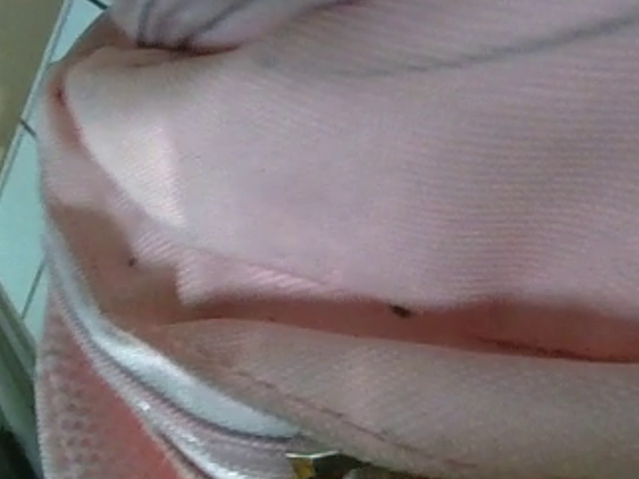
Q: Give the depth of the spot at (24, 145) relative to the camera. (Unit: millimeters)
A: 550
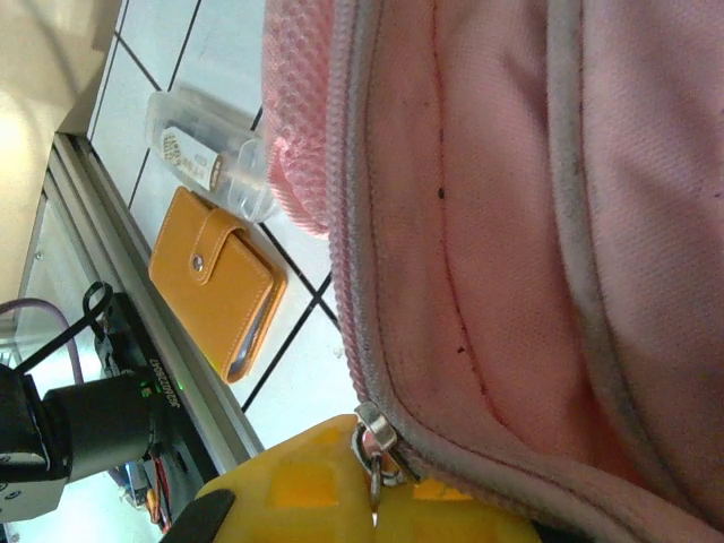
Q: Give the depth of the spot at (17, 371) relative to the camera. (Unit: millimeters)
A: 282
